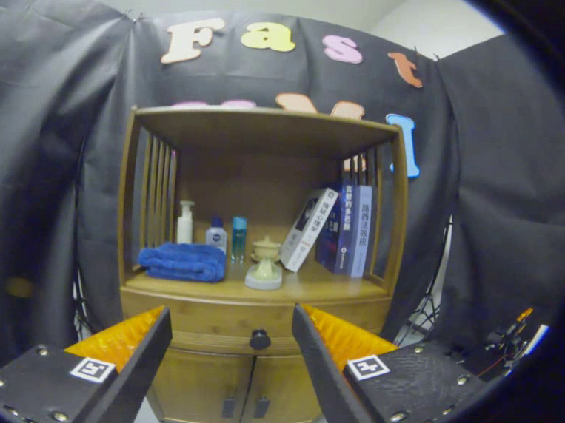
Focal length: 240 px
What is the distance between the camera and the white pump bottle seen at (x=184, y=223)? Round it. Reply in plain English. The distance from the camera to the white pump bottle seen at (x=184, y=223) is 64 cm.
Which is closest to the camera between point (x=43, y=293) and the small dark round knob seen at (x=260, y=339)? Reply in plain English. Of the two, point (x=43, y=293) and the small dark round knob seen at (x=260, y=339), the one nearest the camera is the small dark round knob seen at (x=260, y=339).
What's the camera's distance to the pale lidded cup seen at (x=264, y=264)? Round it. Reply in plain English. From the viewpoint of this photo, the pale lidded cup seen at (x=264, y=264) is 49 cm away.
